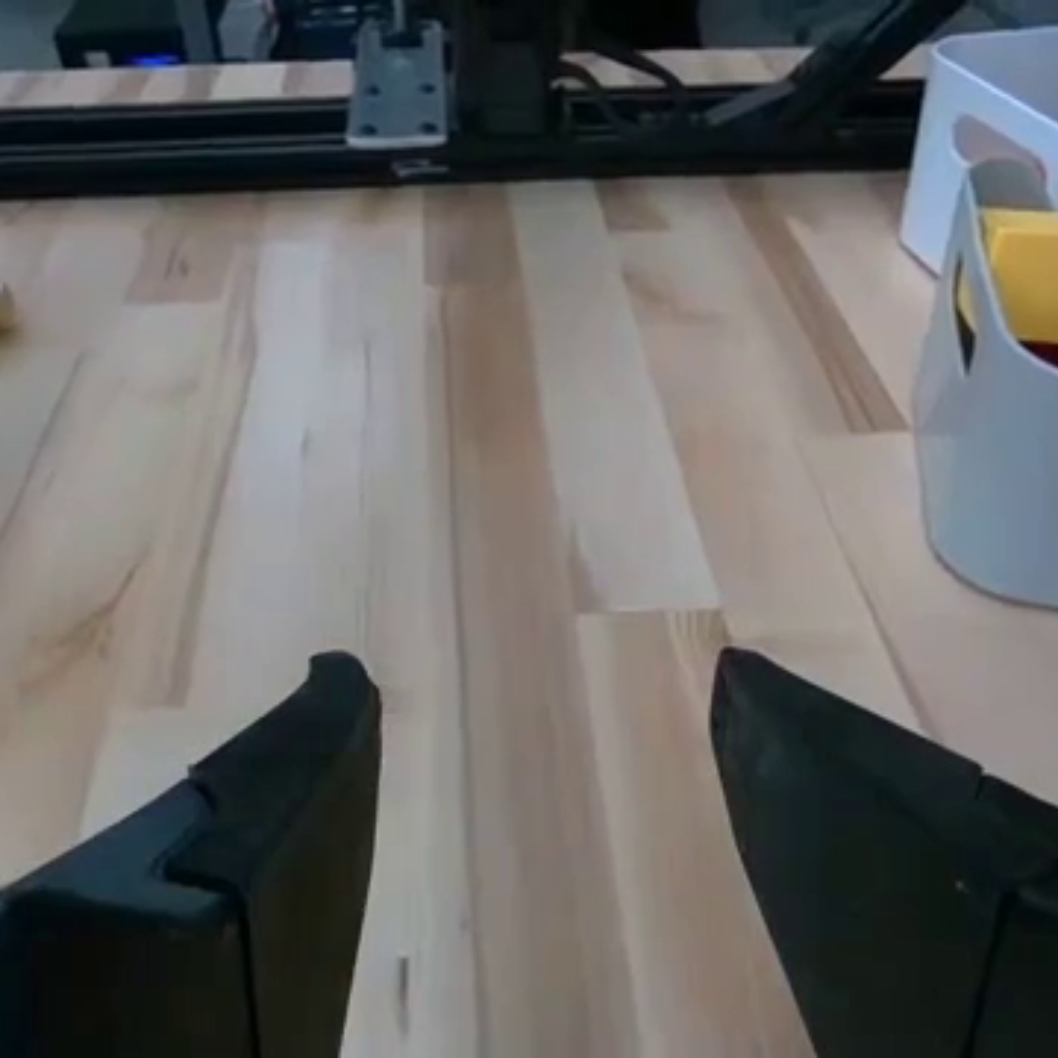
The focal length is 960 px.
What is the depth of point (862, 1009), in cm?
7.5
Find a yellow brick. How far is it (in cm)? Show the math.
Pixel: (1047, 251)
Edges: (1040, 340), (1050, 214)
Span in pixels = sqrt((1050 - 1040)^2 + (340 - 214)^2) = 126 px
True span: about 3.7 cm
Depth = focal length * true span / span in pixels = 960 * 3.7 / 126 = 28.2 cm
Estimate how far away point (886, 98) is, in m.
0.498
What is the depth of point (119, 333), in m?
0.396
